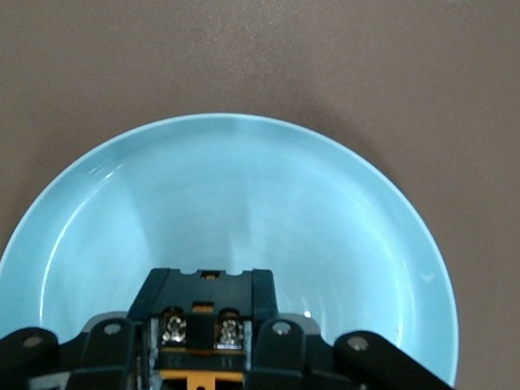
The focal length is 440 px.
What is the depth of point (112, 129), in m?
0.187
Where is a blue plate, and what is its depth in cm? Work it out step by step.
Location: (231, 192)
Endpoints: (22, 220), (440, 257)
Size in the image = √((440 - 22)² + (257 - 220)²) = 420 px
Actual size ≈ 16.6 cm
Distance = focal length · actual size / size in the image = 440 · 16.6 / 420 = 17.4 cm
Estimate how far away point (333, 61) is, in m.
0.184
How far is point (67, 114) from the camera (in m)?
0.186
